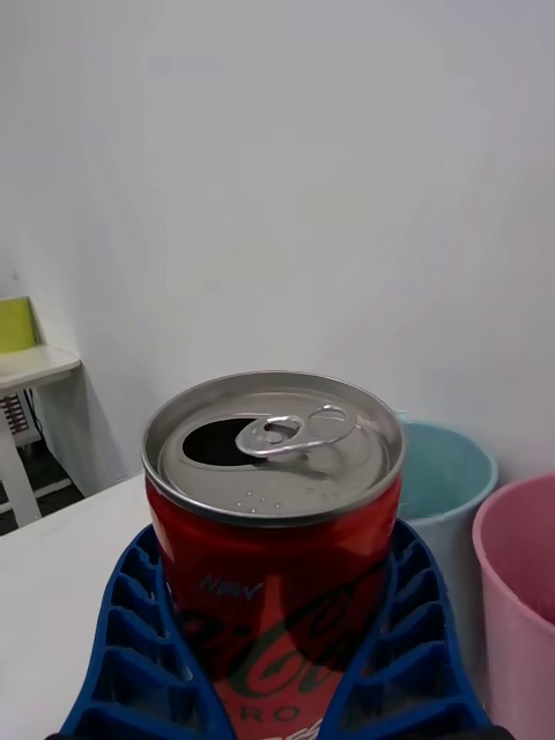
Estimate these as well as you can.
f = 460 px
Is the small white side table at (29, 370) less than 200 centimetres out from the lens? Yes.
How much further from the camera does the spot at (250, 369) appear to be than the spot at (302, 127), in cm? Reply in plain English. About 21.4 centimetres further away.
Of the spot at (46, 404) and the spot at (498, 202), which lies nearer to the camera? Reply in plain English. Looks like the spot at (498, 202).
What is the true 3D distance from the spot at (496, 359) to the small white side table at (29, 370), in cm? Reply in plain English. About 156.6 centimetres, straight-line.
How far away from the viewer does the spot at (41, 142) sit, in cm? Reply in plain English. Approximately 113.3 centimetres.
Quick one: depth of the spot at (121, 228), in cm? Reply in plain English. 88.3 centimetres, roughly.
